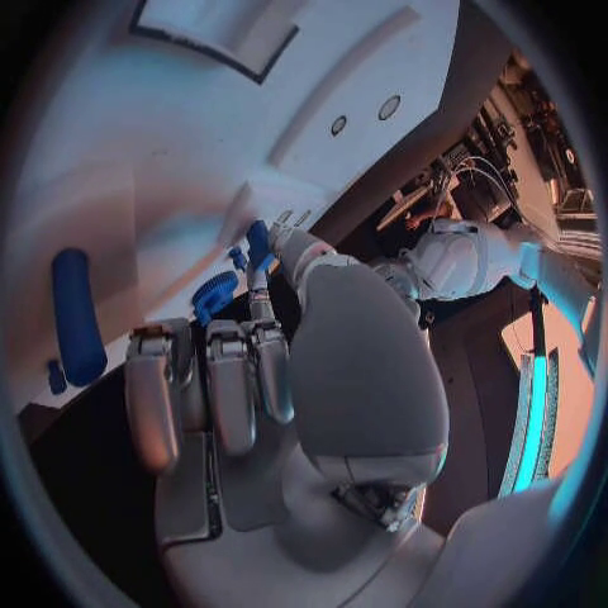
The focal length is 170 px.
Input: What's the z-distance of the spot at (247, 221) from the camera? Answer in centimeters. Tell me briefly.
Output: Somewhere near 12.1 centimetres.
Input: Need the closer of the spot at (155, 288) and the spot at (148, 248) to the camera. Answer in a sentence.
Output: The spot at (148, 248) sits closer.
Input: Give me the range from the camera to the spot at (215, 166). Answer in centimeters. Tell me briefly.
Output: 6.6 centimetres from the camera.
Input: how far away is the spot at (227, 195) from the camera in this shot
Answer in centimeters. Tell me briefly.
Output: 8.9 centimetres, roughly.
Input: What's the length of the vector from the spot at (215, 166) to the spot at (148, 248)? Answer in centimeters. Tell me briefly.
Output: About 5.3 centimetres.
Input: the spot at (354, 158) vs the spot at (157, 262), which is further away
Answer in a sentence.
Output: The spot at (354, 158) is deeper.
Input: Estimate the true distance between the spot at (157, 262) and the spot at (247, 221). Answer in centimeters. Answer in a sentence.
Output: The distance is about 6.9 centimetres.
Input: What's the spatial distance between the spot at (227, 195) and the spot at (155, 288)? Answer in centimeters. Tell me briefly.
Output: approx 8.2 centimetres
